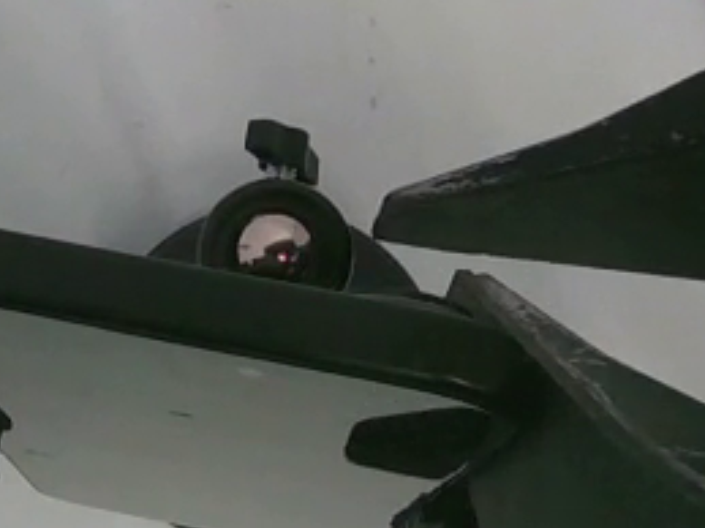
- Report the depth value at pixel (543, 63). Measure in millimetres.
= 422
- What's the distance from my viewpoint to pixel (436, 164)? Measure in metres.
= 0.403
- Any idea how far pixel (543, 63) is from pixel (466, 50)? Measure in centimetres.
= 3.2
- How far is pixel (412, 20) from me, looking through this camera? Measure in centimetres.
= 40.7
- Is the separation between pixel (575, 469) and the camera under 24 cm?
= Yes.
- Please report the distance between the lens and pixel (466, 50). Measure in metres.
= 0.412
